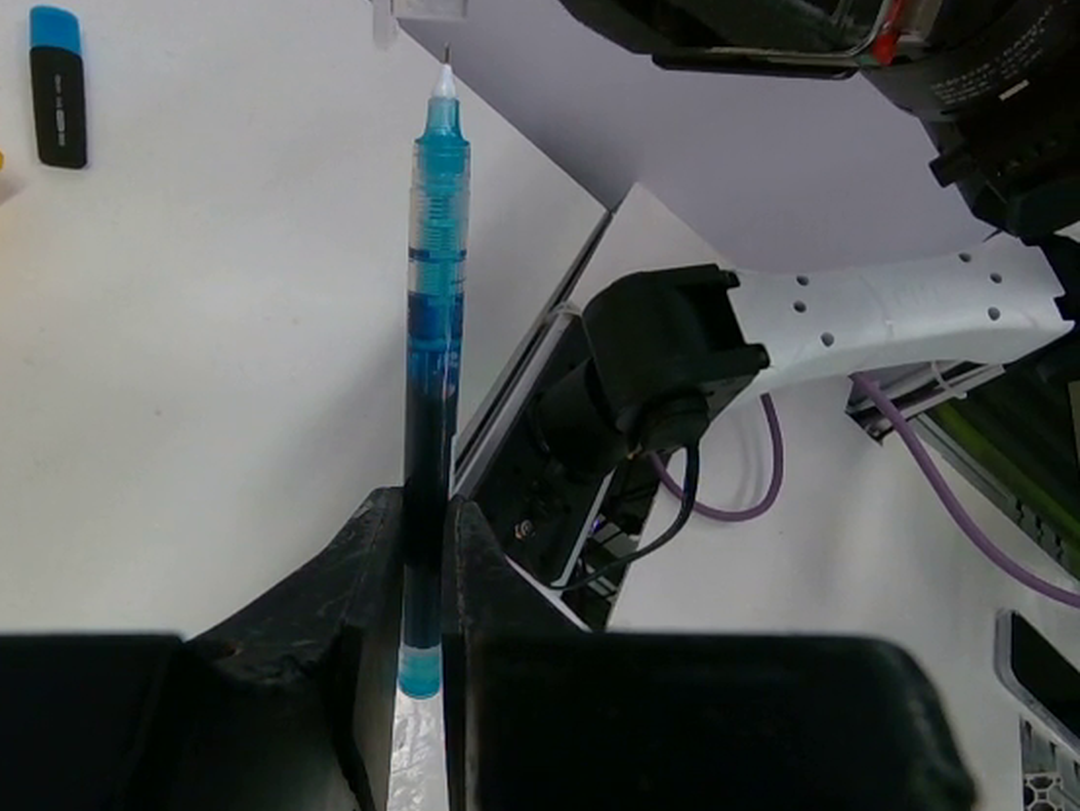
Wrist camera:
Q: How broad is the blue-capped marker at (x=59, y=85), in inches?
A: 1.1 in
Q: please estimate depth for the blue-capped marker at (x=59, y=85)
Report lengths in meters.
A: 0.421 m
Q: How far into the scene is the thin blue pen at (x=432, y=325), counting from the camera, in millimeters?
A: 125 mm
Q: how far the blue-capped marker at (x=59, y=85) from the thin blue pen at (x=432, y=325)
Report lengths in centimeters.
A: 40.5 cm
